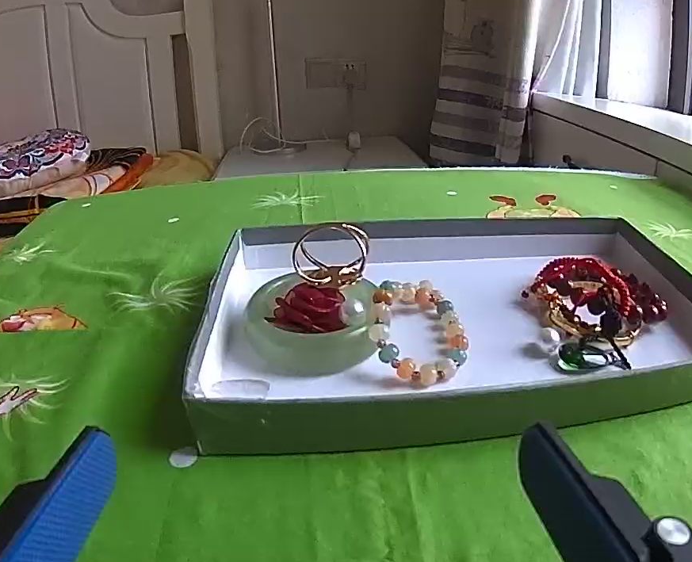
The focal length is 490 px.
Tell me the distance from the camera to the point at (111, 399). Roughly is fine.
From the lens, the point at (111, 399) is about 9 inches away.
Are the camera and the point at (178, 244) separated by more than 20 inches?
no
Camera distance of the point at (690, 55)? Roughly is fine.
Seen from the camera, the point at (690, 55) lies at a depth of 34 inches.
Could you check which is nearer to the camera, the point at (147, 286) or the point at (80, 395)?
Of the point at (147, 286) and the point at (80, 395), the shallower in depth is the point at (80, 395).
